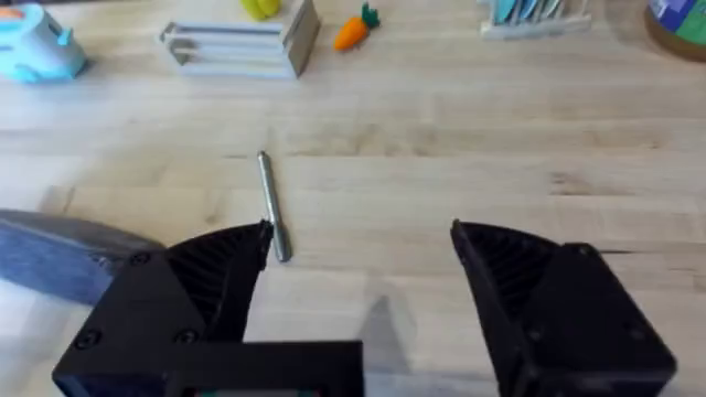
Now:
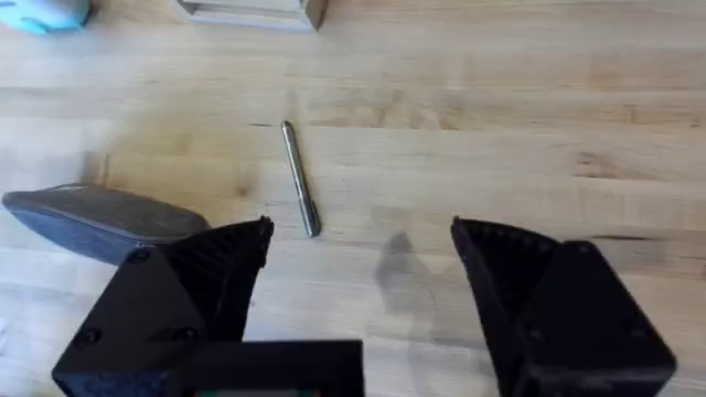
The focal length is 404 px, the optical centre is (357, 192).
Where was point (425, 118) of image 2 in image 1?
[400, 147]
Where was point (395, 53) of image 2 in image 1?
[371, 94]
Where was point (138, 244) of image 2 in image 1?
[87, 255]
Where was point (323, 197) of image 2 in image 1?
[296, 222]
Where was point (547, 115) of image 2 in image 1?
[516, 141]
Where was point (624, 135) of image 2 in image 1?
[591, 156]
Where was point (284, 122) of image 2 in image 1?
[260, 152]
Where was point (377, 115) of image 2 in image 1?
[353, 145]
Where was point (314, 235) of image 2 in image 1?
[286, 259]
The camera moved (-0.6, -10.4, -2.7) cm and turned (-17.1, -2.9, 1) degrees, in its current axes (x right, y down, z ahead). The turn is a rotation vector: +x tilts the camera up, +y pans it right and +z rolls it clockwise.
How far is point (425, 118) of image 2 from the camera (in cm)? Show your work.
In image 1: (400, 147)
Lens distortion: small
Without the rotation = (400, 147) rotated by (17.1, 2.9, -1) degrees = (423, 15)
Shift in y = 15 - 118 = -103 px
Pixels from centre = 15 - 192 = -177 px
Depth = (focal length · move down - pixels from centre · move ahead) / shift = (404 · (-10.4) - (-177) · (-2.7)) / (-103) = (-4201.6 - 477.9) / (-103) = -4679.5 / (-103) = 45.4 cm
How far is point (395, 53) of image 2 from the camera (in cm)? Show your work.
In image 1: (371, 94)
Lens distortion: small
Without the rotation = (371, 94) rotated by (17.1, 2.9, -1) degrees = (392, -49)
Shift in y = -49 - 53 = -102 px
Pixels from centre = -49 - 192 = -241 px
Depth = (focal length · move down - pixels from centre · move ahead) / shift = (404 · (-10.4) - (-241) · (-2.7)) / (-102) = (-4201.6 - 650.7) / (-102) = -4852.3 / (-102) = 47.6 cm
